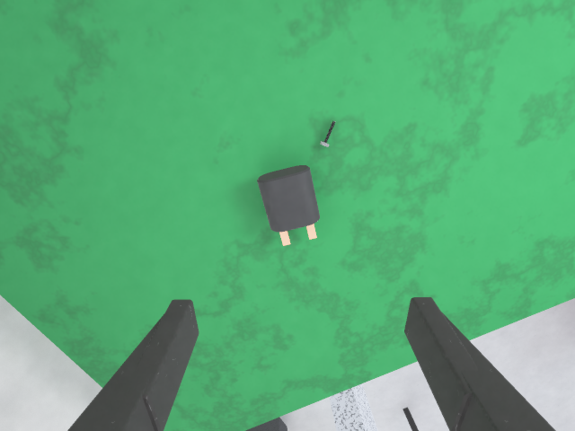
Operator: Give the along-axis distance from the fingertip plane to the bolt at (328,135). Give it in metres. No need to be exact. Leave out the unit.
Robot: 0.14
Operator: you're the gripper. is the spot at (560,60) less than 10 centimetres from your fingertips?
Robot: No
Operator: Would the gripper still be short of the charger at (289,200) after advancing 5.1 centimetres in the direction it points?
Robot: Yes
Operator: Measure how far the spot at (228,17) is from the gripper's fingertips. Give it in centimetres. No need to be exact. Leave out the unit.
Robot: 19
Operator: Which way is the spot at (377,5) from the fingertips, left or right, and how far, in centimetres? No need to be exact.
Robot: right by 5
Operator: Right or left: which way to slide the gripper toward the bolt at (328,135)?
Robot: right
